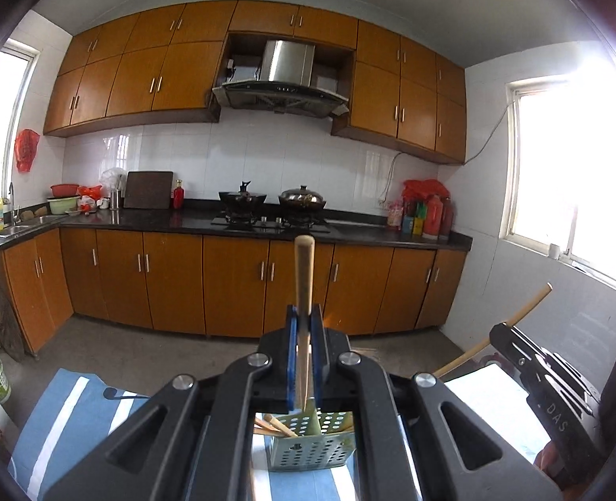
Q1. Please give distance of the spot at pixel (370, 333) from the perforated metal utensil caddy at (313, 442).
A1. ~157 centimetres

